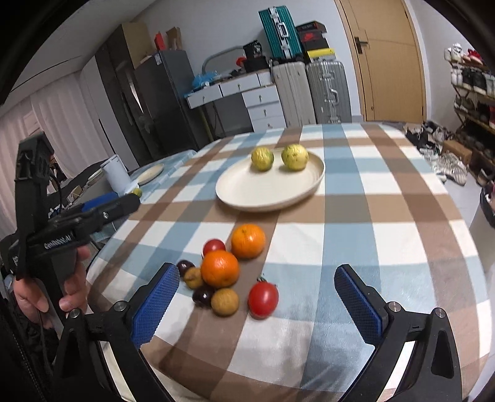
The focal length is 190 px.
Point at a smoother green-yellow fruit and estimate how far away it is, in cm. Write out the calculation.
Position in the image: (294, 155)
Edge pixels: (281, 157), (308, 157)
Size in pixels = 308 - 281 = 27 px
Real size ≈ 5.1 cm
Depth = focal length · real size / size in pixels = 190 · 5.1 / 27 = 35.9 cm
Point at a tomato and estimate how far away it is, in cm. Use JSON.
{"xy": [263, 295], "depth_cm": 16.1}
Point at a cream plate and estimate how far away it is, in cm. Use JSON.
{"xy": [246, 189], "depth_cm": 35.3}
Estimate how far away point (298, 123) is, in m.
1.672
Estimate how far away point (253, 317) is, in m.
0.169
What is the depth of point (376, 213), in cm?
22.4
